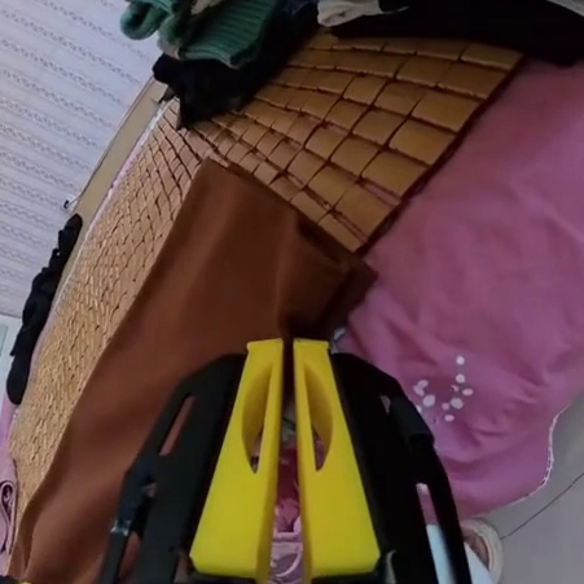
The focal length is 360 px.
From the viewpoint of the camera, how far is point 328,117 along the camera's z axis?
9.88 inches

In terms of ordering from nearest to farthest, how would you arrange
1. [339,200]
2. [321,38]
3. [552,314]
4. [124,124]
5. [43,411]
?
[552,314] → [339,200] → [321,38] → [43,411] → [124,124]

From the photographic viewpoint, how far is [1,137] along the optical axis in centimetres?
136.2

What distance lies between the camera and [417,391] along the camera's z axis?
147 mm

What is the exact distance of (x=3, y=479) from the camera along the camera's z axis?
2.295 ft

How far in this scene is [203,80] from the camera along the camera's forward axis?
376 millimetres

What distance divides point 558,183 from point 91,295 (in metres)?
0.694

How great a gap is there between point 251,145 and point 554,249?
0.275 metres

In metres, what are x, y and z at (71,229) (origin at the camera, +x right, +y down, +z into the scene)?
(-0.771, -0.238, 1.136)

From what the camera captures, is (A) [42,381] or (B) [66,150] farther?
(B) [66,150]

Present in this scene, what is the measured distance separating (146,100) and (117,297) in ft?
3.245

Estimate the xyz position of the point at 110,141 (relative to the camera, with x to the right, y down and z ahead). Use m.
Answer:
(-0.875, -0.757, 1.580)

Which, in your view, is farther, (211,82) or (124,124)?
(124,124)

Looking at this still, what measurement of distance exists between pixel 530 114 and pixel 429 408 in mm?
145

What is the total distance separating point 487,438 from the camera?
0.463ft

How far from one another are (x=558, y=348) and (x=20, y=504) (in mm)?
1060

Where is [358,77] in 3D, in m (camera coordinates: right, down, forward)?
(0.048, -0.160, 0.243)

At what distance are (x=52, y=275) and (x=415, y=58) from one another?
1321mm

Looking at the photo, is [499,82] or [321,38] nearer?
[499,82]

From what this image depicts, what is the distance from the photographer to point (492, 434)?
14.1cm

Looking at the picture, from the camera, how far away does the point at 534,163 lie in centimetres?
13.3

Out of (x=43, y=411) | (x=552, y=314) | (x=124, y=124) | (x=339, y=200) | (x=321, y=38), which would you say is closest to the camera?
(x=552, y=314)

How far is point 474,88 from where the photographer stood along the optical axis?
0.163 meters
